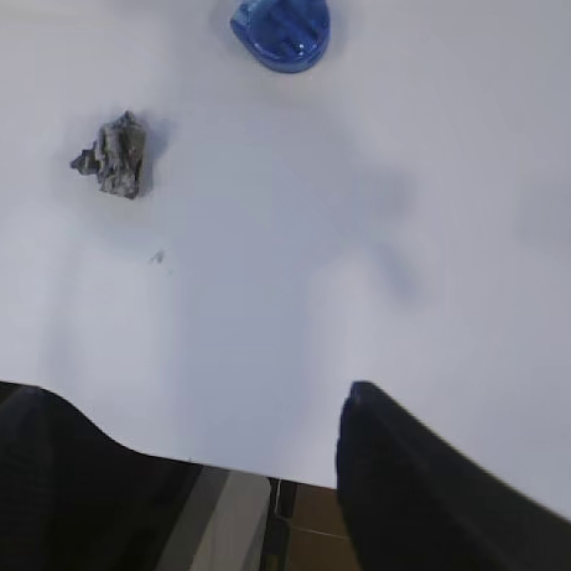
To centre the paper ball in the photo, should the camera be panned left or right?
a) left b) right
a
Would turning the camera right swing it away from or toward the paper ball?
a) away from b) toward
a
